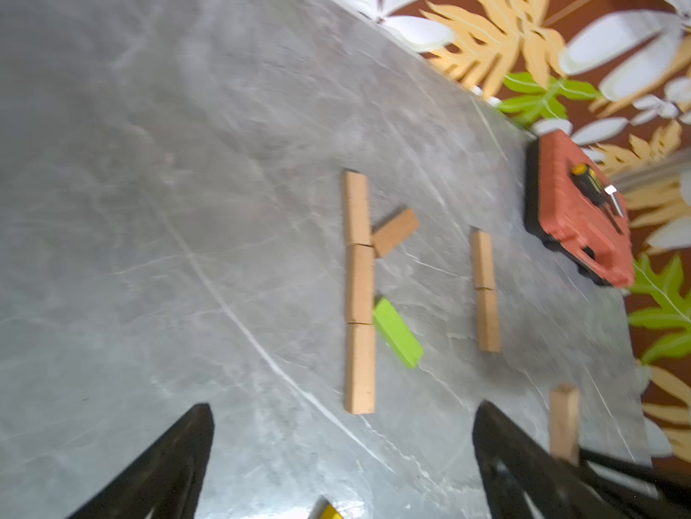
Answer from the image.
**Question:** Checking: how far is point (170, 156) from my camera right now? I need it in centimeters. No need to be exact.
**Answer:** 24 cm

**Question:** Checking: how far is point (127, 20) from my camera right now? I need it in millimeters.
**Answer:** 242 mm

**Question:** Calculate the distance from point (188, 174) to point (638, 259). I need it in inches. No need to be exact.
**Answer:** 38 in

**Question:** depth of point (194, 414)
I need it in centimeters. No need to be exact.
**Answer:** 9 cm

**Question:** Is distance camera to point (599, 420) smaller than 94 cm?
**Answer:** yes

